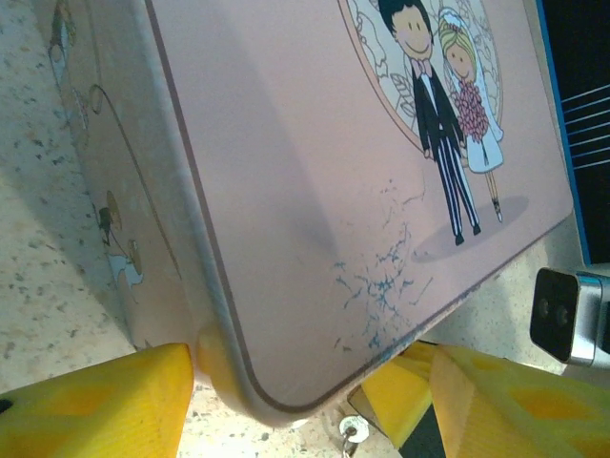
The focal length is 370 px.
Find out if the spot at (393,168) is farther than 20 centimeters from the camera Nope.
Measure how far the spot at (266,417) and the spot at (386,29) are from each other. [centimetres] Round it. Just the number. 12
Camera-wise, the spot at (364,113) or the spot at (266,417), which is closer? spot at (266,417)
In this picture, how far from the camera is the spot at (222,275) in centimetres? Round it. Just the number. 7
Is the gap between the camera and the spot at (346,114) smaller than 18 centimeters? Yep.
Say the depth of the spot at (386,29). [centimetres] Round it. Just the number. 12
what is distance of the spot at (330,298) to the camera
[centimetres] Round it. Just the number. 9
